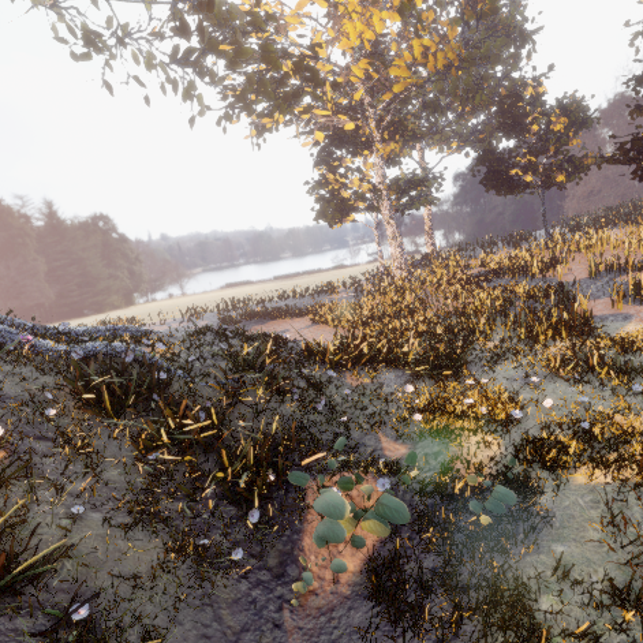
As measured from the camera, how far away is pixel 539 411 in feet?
35.3

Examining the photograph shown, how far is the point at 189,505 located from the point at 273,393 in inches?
133

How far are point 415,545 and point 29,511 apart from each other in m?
6.35

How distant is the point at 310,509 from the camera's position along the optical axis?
877 cm

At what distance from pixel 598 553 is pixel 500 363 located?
813cm

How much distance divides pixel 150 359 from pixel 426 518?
7.28 meters

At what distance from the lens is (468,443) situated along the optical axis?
9.92 m

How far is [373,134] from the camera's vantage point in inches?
1295

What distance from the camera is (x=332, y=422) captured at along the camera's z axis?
38.2ft

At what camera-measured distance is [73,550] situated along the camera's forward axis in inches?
267

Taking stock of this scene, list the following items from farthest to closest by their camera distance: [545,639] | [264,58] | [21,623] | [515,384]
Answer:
[264,58] > [515,384] > [21,623] > [545,639]

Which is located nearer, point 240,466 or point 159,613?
point 159,613

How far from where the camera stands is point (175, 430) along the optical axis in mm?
9259

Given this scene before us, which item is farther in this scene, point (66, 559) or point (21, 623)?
point (66, 559)

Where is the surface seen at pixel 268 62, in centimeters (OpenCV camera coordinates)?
(-264, -1371, 2427)

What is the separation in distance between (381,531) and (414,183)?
29709 mm

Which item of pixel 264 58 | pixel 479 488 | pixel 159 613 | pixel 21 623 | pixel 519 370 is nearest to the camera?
pixel 21 623

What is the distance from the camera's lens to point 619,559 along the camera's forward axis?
6.31 metres

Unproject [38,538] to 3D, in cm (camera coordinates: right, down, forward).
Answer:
(-414, 324, 682)

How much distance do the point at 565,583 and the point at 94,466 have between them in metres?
8.38

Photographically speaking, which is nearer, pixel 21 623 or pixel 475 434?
pixel 21 623

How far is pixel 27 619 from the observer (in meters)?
5.93

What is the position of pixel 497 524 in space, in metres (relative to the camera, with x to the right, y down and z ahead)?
(3.21, 3.70, 7.46)
